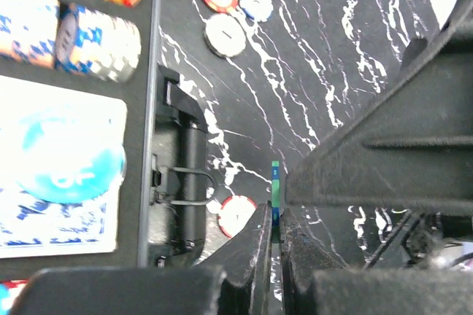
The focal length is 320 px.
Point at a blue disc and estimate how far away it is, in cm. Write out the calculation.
Pixel: (75, 168)
Edge pixels: (68, 203), (75, 120)
Span in pixels = sqrt((75 - 68)^2 + (203 - 120)^2) = 83 px
True span: about 4.2 cm
Distance from the camera = focal length * true span / span in pixels = 320 * 4.2 / 83 = 16.2 cm
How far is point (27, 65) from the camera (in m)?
0.17
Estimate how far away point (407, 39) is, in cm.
48.9
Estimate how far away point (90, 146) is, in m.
0.16
